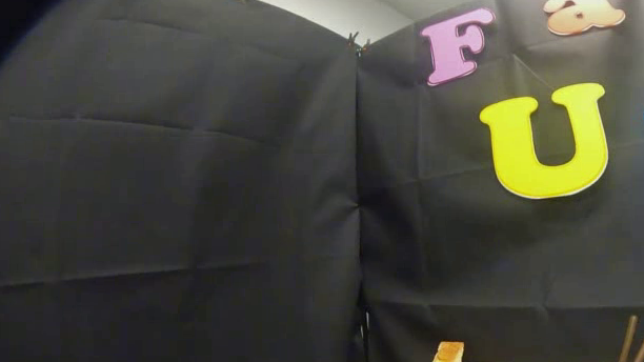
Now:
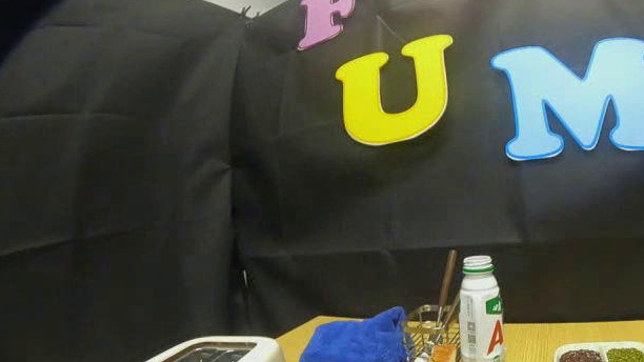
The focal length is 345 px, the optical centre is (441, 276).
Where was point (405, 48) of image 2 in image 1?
[555, 95]
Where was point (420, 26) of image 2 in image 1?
[562, 70]
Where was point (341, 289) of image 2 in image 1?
[486, 341]
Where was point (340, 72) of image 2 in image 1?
[484, 114]
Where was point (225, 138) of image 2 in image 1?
[352, 174]
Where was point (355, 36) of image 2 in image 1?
[492, 75]
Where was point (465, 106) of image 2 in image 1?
[620, 162]
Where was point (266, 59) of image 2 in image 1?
[392, 92]
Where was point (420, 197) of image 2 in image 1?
[582, 253]
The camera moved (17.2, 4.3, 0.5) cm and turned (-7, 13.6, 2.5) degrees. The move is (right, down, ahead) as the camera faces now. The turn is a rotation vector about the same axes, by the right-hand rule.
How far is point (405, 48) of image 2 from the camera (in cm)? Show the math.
In image 1: (555, 95)
Lens distortion: too large to triangulate
Depth ≈ 65.9 cm
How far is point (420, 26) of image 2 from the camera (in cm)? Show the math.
In image 1: (562, 70)
Lens distortion: too large to triangulate
Depth ≈ 63.4 cm
